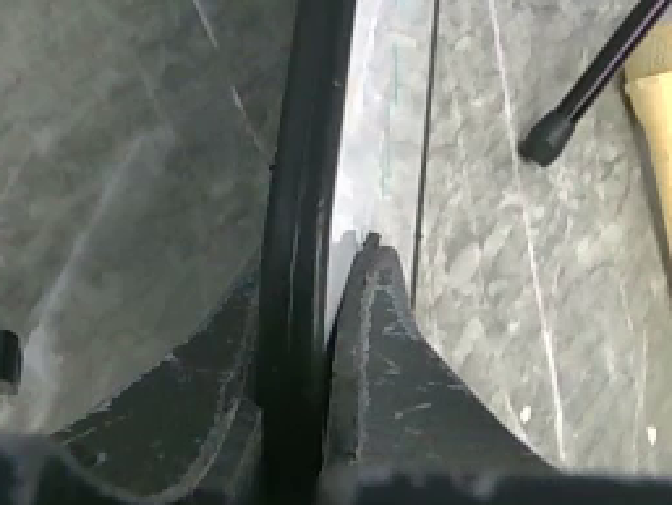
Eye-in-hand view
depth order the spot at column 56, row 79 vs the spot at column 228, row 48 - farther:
the spot at column 228, row 48
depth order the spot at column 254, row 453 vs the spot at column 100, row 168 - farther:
the spot at column 100, row 168
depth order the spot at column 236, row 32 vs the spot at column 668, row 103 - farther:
the spot at column 668, row 103
